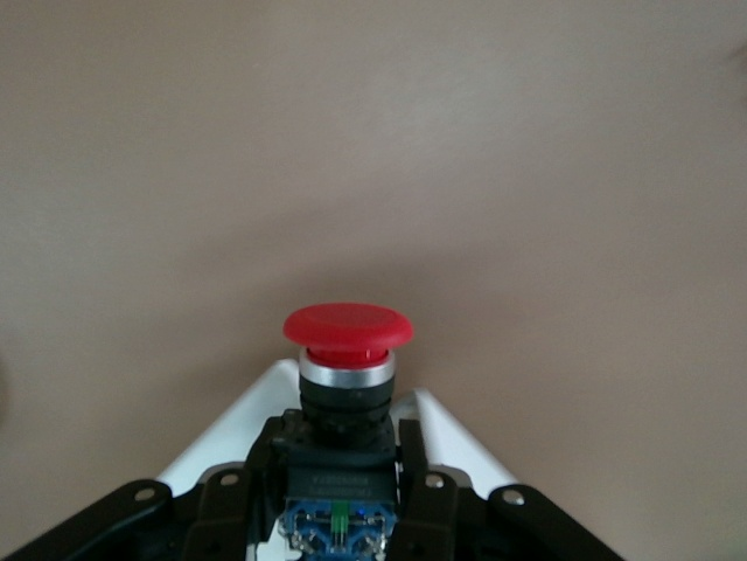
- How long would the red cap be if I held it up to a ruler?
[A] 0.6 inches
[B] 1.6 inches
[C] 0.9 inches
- [B]
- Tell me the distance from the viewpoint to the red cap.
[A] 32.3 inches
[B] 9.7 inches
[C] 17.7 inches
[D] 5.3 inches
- [D]
